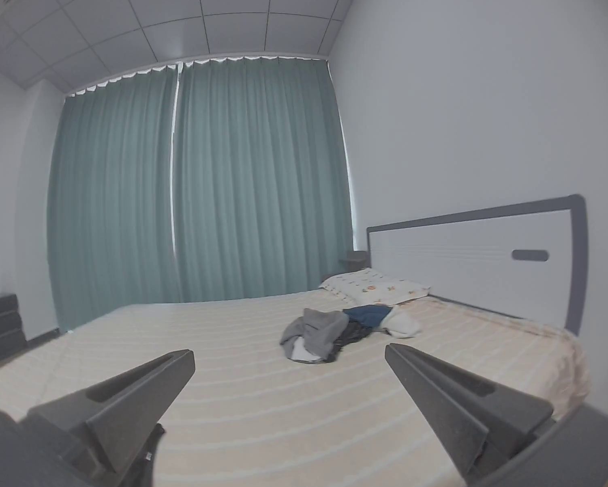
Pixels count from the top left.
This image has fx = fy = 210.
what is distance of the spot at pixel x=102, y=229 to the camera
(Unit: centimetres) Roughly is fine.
149 centimetres
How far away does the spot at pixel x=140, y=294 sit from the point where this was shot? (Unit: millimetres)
1586 millimetres
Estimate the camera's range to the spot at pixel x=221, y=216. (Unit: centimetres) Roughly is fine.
178 centimetres
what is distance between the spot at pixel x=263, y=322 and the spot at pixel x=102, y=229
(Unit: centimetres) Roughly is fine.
188 centimetres
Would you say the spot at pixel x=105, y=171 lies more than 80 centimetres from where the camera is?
Yes
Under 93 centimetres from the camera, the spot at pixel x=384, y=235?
No
